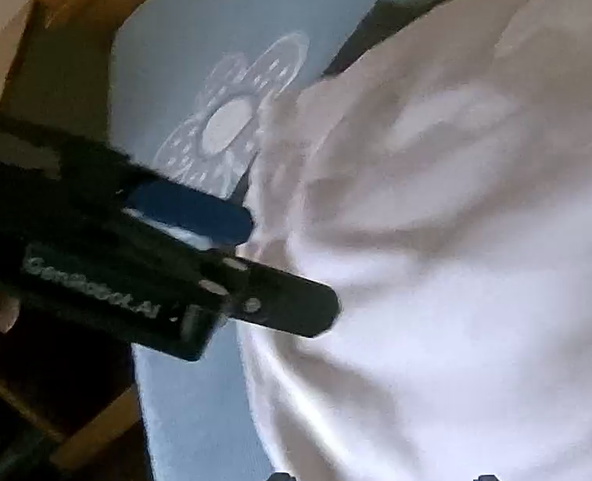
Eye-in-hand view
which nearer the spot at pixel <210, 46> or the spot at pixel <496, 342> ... the spot at pixel <496, 342>
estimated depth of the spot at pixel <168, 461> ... 28.9 cm
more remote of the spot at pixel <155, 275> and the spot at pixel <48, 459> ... the spot at pixel <48, 459>
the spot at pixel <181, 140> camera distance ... 38.7 cm
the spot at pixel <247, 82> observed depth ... 37.0 cm
